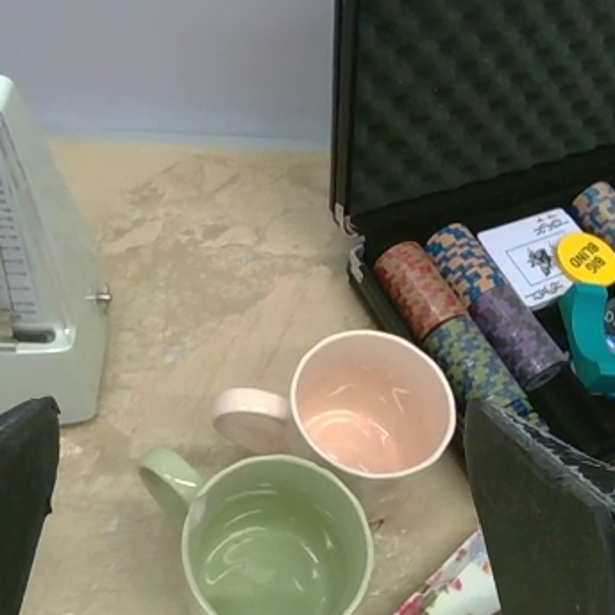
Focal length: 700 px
1. As seen in the frame, should the pink cup at <367, 412> be carried up or down to reach the green cup at <276, 535>?
Down.
2. is the white metronome down or up from the green cup at <276, 535> in the frame
Up.
3. in the image, relative to the green cup at <276, 535>, is the white metronome left or right?
Left.
4. Which side of the white metronome is the pink cup at <367, 412> on in the image, left or right?
Right.
